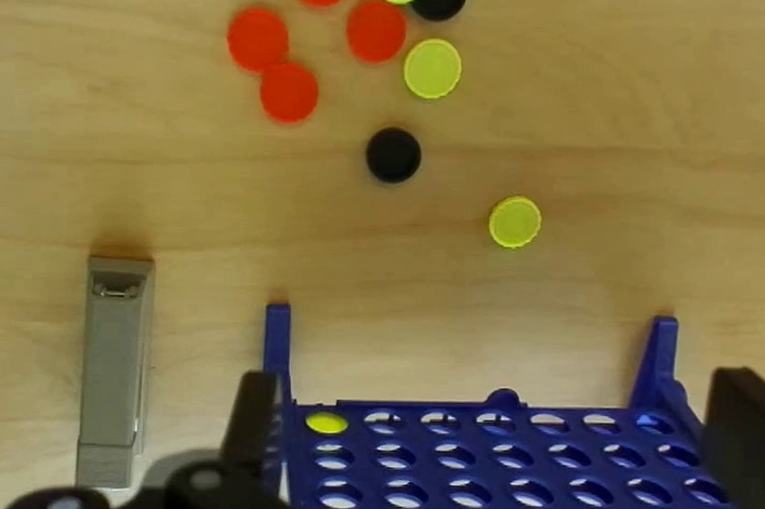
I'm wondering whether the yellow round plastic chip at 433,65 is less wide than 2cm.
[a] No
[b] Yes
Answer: a
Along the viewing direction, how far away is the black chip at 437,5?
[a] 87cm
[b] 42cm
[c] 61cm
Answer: b
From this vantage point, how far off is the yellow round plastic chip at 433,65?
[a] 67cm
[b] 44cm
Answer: b
